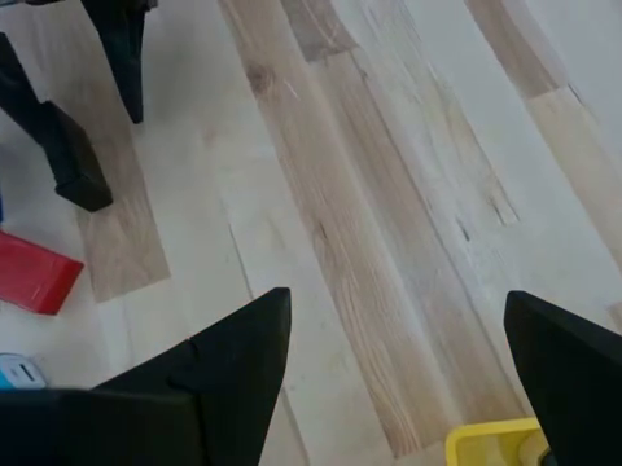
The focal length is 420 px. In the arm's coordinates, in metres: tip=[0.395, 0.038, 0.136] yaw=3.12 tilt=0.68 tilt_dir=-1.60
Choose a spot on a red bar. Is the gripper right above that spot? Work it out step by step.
Red bar: pixel (4, 266)
Spot straight below the gripper: (377, 344)
Error right in the picture ≈ -0.216 m
Error up in the picture ≈ 0.041 m
Picture right, in the arm's axes = (cos(yaw), sin(yaw)) = (cos(3.12), sin(3.12)) = (-1.000, 0.022)
Picture up, in the arm's axes = (-sin(yaw), cos(yaw)) = (-0.022, -1.000)
Move = error right × picture right + error up × picture up = -0.216 × (-1.000, 0.022) + 0.041 × (-0.022, -1.000) = (0.215, -0.046) m
New position = tip + move = (0.395, 0.038) + (0.215, -0.046) = (0.610, -0.008) m
Distance to move = √(0.215² + (-0.046)²) = 0.220 m
Lined up (within 0.02 m)? 0.220 ≥ 0.02, so no
